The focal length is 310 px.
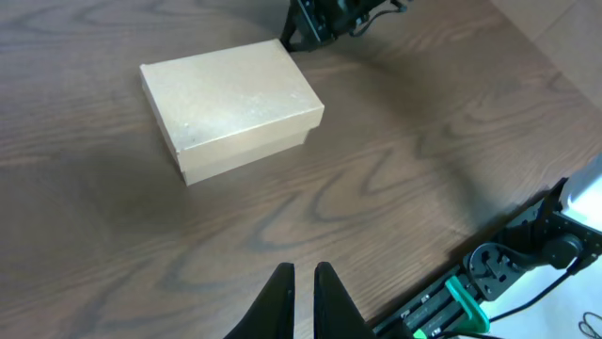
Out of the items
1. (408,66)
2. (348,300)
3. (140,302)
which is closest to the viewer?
(348,300)

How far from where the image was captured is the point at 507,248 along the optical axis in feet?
1.487

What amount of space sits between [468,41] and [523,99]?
0.189m

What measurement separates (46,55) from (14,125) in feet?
0.425

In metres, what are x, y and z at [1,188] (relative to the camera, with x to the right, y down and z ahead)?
(-0.369, 0.023, 0.370)

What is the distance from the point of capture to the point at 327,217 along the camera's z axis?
1.489 ft

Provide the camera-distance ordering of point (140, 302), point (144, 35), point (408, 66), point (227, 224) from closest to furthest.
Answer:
point (140, 302), point (227, 224), point (144, 35), point (408, 66)

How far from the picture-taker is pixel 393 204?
491 millimetres

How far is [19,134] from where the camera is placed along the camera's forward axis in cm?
40.2

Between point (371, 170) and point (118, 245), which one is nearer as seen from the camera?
point (118, 245)

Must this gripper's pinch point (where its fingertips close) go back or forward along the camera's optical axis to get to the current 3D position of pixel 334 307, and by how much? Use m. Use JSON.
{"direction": "back", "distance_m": 0.030}

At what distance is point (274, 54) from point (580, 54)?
2.762 feet

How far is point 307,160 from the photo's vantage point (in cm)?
48.9

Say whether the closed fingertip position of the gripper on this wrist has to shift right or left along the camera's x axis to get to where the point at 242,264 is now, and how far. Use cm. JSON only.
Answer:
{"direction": "left", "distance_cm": 7.8}

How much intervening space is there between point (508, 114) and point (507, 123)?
0.030 metres

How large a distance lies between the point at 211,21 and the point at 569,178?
24.24 inches

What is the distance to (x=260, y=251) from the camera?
410 millimetres

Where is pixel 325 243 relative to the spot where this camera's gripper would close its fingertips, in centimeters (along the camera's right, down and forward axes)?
(3.4, 7.1, 34.1)

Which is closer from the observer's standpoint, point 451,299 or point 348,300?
point 348,300

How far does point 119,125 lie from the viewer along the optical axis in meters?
0.440

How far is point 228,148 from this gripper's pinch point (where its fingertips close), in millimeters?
308

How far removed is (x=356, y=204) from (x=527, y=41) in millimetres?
737

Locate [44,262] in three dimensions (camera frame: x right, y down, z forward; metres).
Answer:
(-0.298, 0.106, 0.348)

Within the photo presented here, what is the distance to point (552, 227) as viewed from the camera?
0.379m

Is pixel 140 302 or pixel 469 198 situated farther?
pixel 469 198

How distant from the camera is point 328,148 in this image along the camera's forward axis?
509 mm

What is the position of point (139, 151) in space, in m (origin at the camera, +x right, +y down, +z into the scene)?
(-0.232, -0.026, 0.431)
